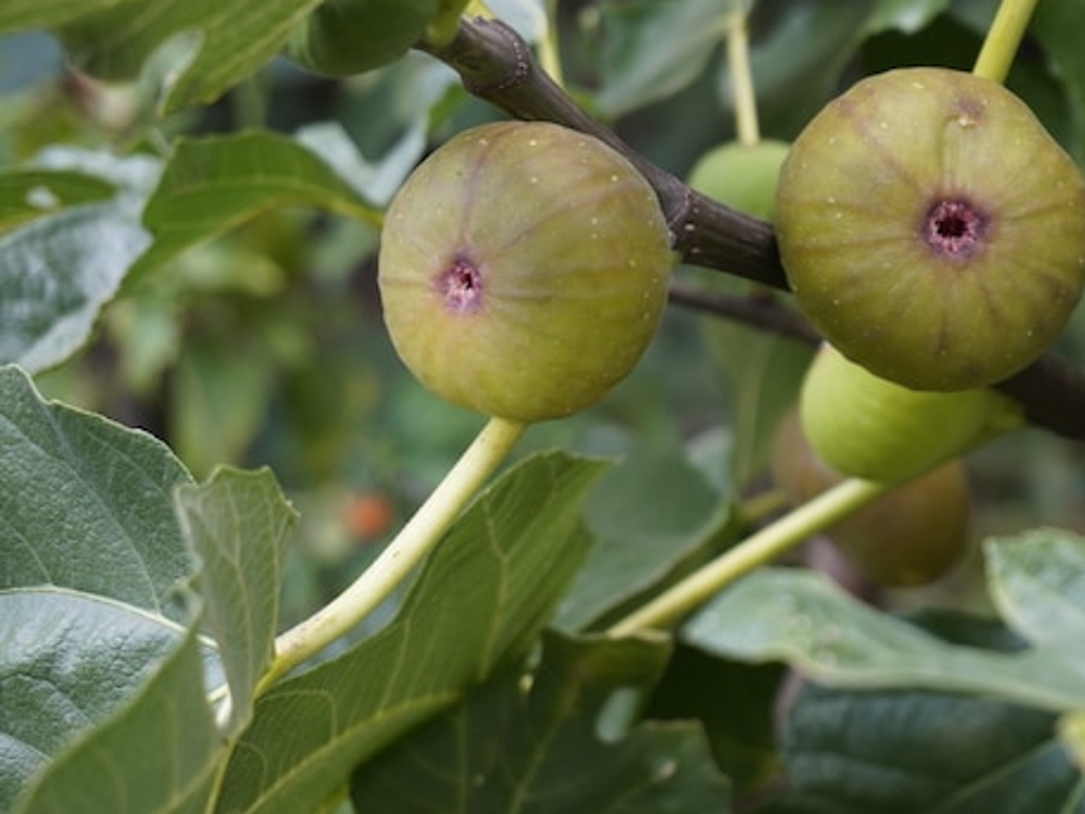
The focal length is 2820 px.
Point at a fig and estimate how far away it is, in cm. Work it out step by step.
Location: (933, 229)
Opposite edges: (836, 98), (1033, 360)
Size in pixels = √((1033 − 836)² + (360 − 98)²) = 328 px
Real size ≈ 4.2 cm
Distance from the camera = focal length × real size / size in pixels = 2820 × 4.2 / 328 = 36.1 cm
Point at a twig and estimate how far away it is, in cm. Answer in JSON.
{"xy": [1043, 384], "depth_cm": 42.4}
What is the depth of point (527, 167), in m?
0.36
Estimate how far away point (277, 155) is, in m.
0.50
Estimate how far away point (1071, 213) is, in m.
0.37
